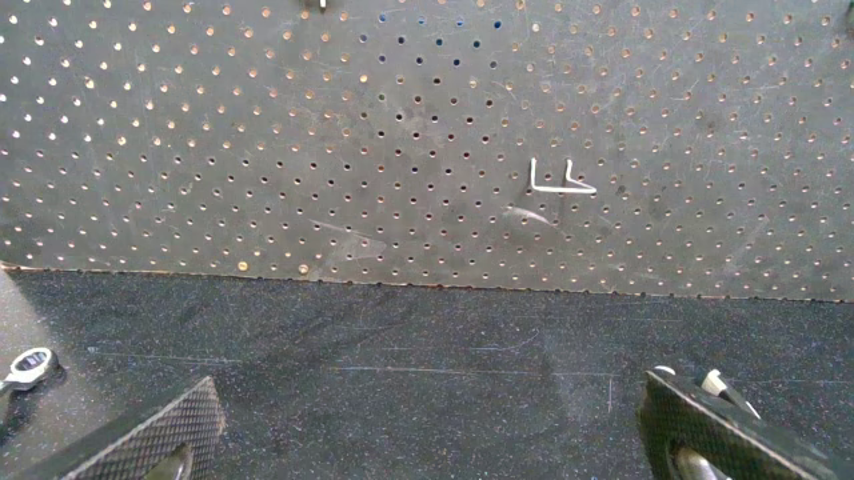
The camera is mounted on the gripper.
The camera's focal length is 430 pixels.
**Question:** Exercise: find the lateral displacement from the fingertips to the silver wrench at (36, 362). Report lengths in millimeters. Roughly is fine. Just the number. Count right as positive.
**Answer:** -252

**Question:** Q: lateral offset of the pegboard at (247, 138) from the end effector's fingertips. Report lengths in millimeters. Roughly is fine. Just the number. Count right as positive.
**Answer:** -143

**Question:** how far do I still have to push forward to be even with the pegboard at (247, 138)
Report lengths in millimeters. Roughly is fine. Just the number.
**Answer:** 242

**Question:** How far ahead of your fingertips is the silver wrench at (36, 362), counting only the way the gripper faces? Report lengths in millimeters. Roughly is fine. Just the number.
**Answer:** 123

